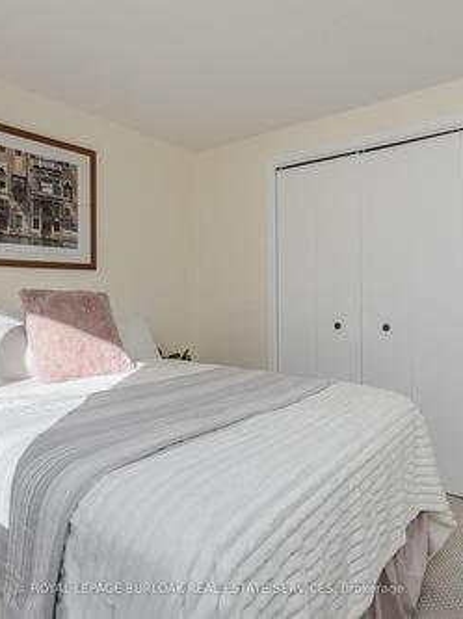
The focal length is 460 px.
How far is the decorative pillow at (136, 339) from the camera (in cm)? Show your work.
Opposite edges: (131, 316), (145, 361)
Real size ≈ 29.0 cm
Size in the image = sqrt((145 - 131)^2 + (361 - 316)^2) = 47 px
Depth = focal length * real size / size in the image = 460 * 29.0 / 47 = 283.8 cm
